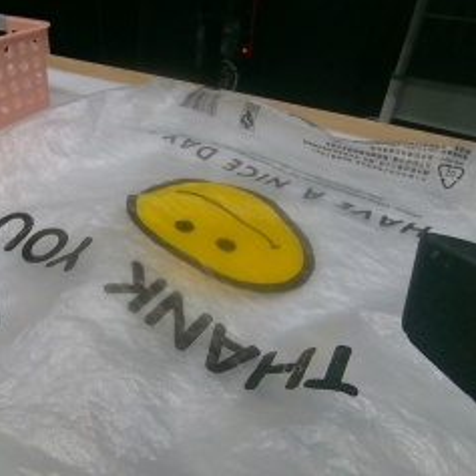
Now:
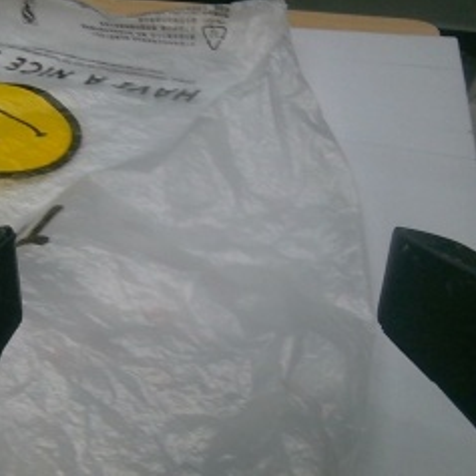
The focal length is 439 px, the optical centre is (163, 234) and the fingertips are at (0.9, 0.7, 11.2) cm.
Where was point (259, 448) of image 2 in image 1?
out of view
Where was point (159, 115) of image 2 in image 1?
[391, 247]
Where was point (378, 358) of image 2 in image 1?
out of view
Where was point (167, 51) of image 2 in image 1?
[392, 180]
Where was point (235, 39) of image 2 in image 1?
[472, 181]
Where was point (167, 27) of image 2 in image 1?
[400, 159]
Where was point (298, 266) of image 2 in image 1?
out of view
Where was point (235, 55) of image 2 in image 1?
[470, 196]
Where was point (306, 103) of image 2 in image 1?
out of view
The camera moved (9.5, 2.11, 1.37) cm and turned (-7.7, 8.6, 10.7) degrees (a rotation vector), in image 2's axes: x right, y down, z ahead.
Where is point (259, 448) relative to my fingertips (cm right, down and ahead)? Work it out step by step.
Same point in image 1: out of view, so can't triangulate
Depth ≈ 13.3 cm
Right of the camera = (x - centre x) * depth / focal length = (259 - 163) * 13.3 / 439 = 2.9 cm
Down from the camera = (y - centre y) * depth / focal length = (448 - 234) * 13.3 / 439 = 6.5 cm
From the fingertips = (right, down, depth) - fingertips = (2.9, 6.5, 13.3) - (0.9, 0.7, 11.2) = (2.0, 5.8, 2.1) cm
Between the fingers? no
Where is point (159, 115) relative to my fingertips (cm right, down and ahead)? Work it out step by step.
Same point in image 1: (391, 247)
Lens distortion: small
Corrected for the turn = (391, 247) rotated by (7.7, -8.6, -10.7) degrees = (308, 155)
Parallax in x = 308 - 159 = 149 px
Pixels from centre = 308 - 163 = 145 px
Depth = (focal length * move right - pixels from centre * move ahead) / parallax = (439 * 9.5 - 145 * 1.37) / 149 = (4170.5 - 198.65) / 149 = 3971.85 / 149 = 26.7 cm
Right of the camera = (x - centre x) * depth / focal length = (159 - 163) * 26.7 / 439 = -0.2 cm
Down from the camera = (y - centre y) * depth / focal length = (115 - 234) * 26.7 / 439 = -7.2 cm
From the fingertips = (right, down, depth) - fingertips = (-0.2, -7.2, 26.7) - (0.9, 0.7, 11.2) = (-1.1, -7.9, 15.5) cm
Between the fingers? no
